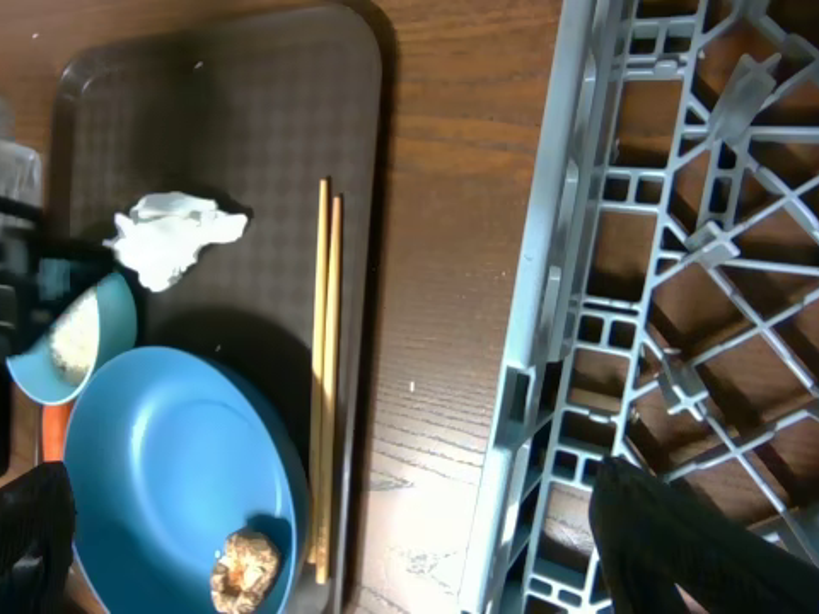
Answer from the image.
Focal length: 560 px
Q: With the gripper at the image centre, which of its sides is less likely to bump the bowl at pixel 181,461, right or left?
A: Right
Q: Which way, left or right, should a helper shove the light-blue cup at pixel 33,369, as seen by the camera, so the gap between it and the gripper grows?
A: Left
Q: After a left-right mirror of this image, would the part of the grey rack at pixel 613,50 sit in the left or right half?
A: Left
